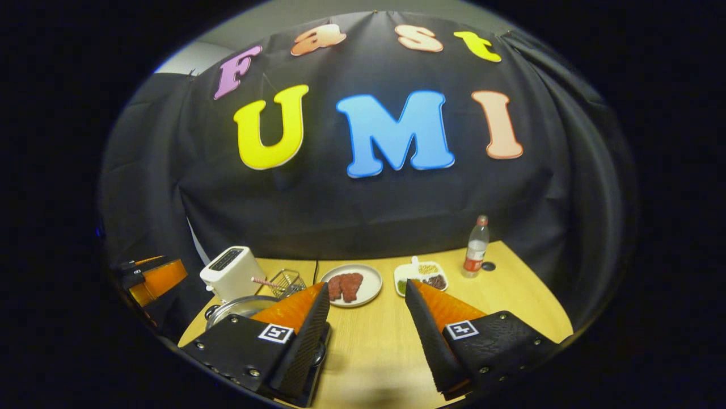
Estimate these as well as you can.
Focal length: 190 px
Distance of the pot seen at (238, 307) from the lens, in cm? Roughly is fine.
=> about 32 centimetres
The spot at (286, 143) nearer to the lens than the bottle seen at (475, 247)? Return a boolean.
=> false
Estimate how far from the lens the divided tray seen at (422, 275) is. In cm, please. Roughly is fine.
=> about 52 centimetres
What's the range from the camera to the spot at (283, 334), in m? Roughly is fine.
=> about 0.06 metres
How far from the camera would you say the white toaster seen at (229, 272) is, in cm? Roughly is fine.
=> about 40 centimetres
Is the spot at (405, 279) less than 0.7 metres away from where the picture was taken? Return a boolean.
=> true
